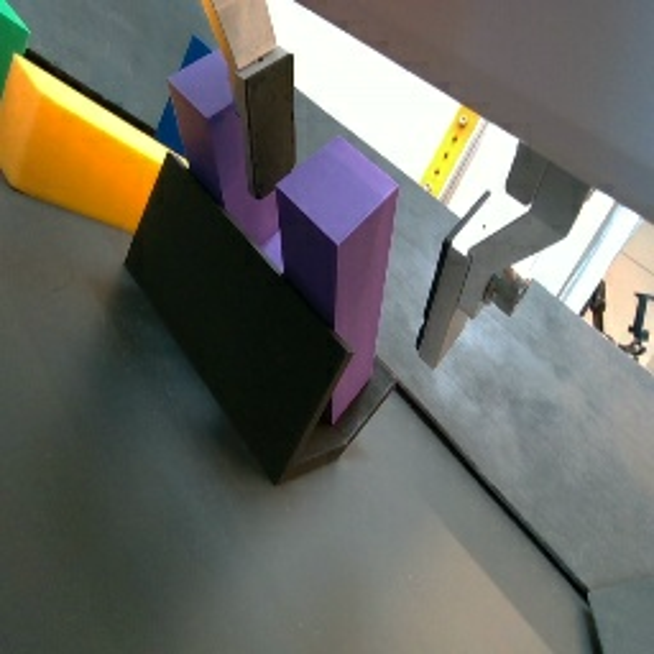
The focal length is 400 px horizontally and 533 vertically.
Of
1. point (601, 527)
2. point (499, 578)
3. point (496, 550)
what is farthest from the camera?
point (601, 527)

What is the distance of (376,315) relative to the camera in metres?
0.176

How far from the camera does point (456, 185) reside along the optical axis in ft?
1.892

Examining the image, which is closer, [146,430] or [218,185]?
[146,430]

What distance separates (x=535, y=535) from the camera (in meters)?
0.313

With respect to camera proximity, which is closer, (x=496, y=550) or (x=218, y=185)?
(x=218, y=185)

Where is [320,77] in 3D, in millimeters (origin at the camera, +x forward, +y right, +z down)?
(659, 2, -313)

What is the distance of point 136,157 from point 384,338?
0.252 meters

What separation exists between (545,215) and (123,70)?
0.487m

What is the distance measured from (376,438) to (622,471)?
240 mm

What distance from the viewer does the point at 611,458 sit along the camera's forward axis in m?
0.344

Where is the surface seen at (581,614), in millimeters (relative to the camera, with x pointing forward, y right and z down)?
(268, 177, 144)

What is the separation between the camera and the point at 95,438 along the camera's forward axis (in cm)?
11.4

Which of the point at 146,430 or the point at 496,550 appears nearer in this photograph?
the point at 146,430

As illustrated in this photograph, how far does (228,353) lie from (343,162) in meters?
0.074

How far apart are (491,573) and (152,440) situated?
0.634ft

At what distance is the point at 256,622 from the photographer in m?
0.105

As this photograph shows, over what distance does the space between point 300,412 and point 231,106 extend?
0.093 m

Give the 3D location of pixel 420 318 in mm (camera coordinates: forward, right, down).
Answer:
(406, 102, -9)

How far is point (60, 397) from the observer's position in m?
0.116

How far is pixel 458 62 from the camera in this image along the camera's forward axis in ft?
0.224

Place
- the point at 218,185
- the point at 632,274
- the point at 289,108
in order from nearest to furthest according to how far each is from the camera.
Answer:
the point at 289,108, the point at 218,185, the point at 632,274

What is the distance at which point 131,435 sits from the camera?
0.406 ft
